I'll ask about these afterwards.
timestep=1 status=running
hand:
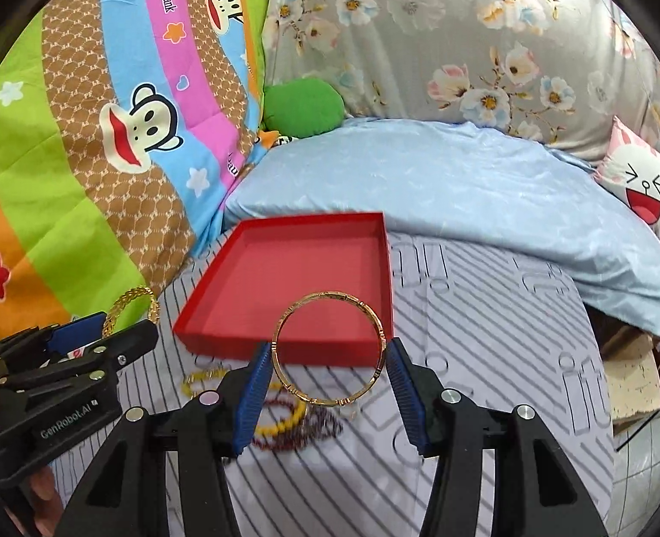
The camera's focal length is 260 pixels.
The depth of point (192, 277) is 40.9 cm.
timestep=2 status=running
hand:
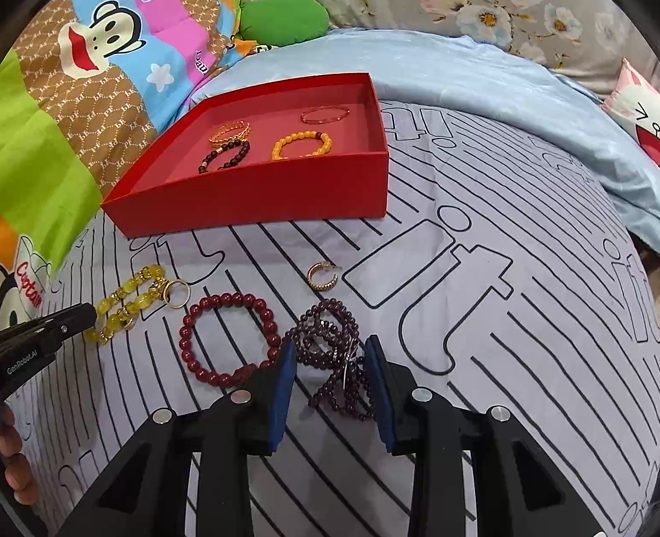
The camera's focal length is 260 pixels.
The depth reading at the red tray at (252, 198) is 16.5 cm.
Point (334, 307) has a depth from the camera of 14.2 cm.
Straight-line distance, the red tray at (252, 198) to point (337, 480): 16.8 cm.
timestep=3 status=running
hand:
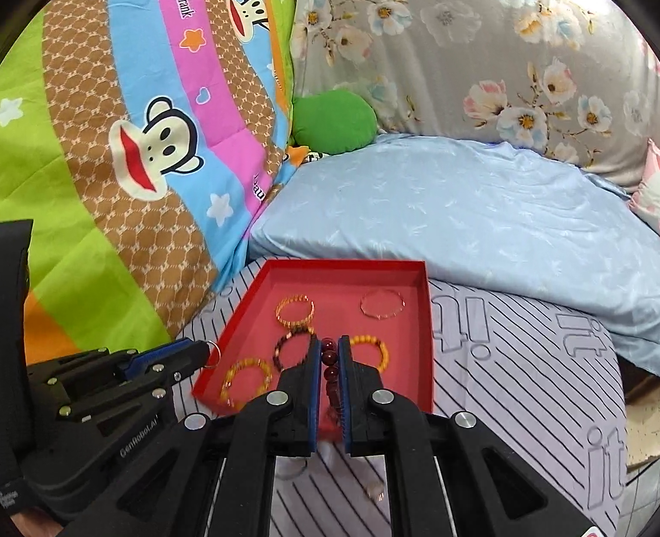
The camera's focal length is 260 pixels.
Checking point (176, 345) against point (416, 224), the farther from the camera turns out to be point (416, 224).
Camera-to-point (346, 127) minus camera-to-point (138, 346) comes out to 58.2 cm.
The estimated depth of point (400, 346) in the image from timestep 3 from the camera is 30.6 cm.
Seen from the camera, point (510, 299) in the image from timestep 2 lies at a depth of 13.1 cm.
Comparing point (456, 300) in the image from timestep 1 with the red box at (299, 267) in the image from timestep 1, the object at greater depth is the red box at (299, 267) in the image from timestep 1.
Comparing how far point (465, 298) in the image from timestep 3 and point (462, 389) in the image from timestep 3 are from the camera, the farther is point (465, 298) in the image from timestep 3.
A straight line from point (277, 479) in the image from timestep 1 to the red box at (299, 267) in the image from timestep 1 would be 28.6 cm long.
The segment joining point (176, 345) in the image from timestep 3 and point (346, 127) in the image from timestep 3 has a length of 95.1 cm.
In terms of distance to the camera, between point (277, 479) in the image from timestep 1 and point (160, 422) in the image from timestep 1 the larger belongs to point (277, 479) in the image from timestep 1.
